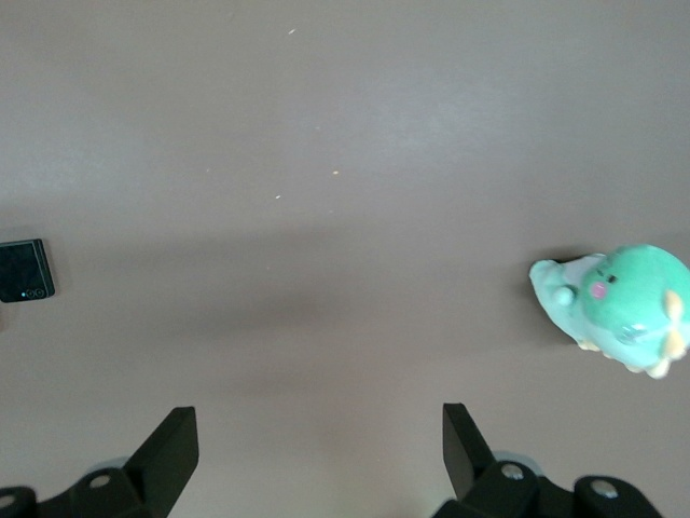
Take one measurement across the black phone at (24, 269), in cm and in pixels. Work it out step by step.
Real span ≈ 8.5 cm
Edge pixels: (22, 240), (28, 301)
Span in the image = √((28 - 22)² + (301 - 240)²) = 61 px
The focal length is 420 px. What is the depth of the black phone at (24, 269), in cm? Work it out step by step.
Distance = focal length × real span / span in the image = 420 × 8.5 / 61 = 58.5 cm
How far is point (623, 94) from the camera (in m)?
0.507
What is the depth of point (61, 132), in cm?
54.1
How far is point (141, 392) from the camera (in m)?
0.616
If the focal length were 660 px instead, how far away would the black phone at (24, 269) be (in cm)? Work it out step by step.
Distance = focal length × real span / span in the image = 660 × 8.5 / 61 = 92.0 cm
